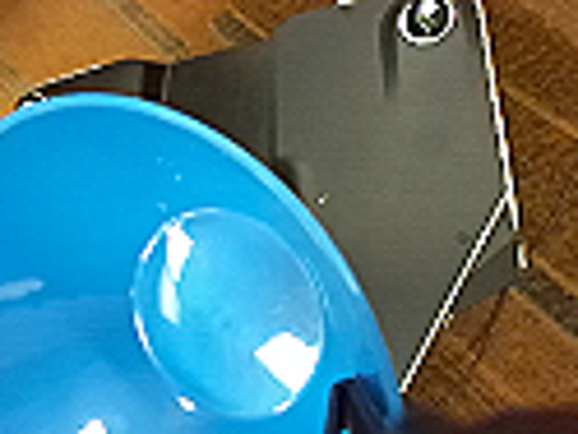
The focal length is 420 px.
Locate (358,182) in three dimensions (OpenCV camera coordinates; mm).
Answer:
(73, -37, 440)

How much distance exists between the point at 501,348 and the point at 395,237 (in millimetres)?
363

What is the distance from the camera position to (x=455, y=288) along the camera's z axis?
0.37 m

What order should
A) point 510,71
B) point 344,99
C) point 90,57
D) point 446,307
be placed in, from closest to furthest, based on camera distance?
1. point 446,307
2. point 344,99
3. point 510,71
4. point 90,57

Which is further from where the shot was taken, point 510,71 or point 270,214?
point 510,71

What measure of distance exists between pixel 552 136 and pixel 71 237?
69.2cm

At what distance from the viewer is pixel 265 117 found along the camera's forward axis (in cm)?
49.0

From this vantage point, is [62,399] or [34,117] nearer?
[34,117]

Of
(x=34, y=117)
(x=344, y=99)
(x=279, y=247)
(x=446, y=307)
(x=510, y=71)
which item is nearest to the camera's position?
(x=34, y=117)

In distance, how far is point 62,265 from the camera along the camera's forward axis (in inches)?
7.37

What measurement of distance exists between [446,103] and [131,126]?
0.36 metres

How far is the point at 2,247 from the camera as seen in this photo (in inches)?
6.80

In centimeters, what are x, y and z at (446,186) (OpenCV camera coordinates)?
(15.2, -2.9, 40.1)

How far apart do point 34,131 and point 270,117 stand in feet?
1.17

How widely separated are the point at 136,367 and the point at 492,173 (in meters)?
0.34

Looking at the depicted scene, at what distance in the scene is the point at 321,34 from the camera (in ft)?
1.56

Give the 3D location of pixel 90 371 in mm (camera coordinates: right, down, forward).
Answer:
(-90, 71, 192)

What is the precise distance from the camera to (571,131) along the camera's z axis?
0.63m

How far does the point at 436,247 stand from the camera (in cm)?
39.1

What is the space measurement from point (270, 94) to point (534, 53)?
463 millimetres

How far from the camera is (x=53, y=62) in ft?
3.21

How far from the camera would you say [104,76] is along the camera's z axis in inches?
24.65
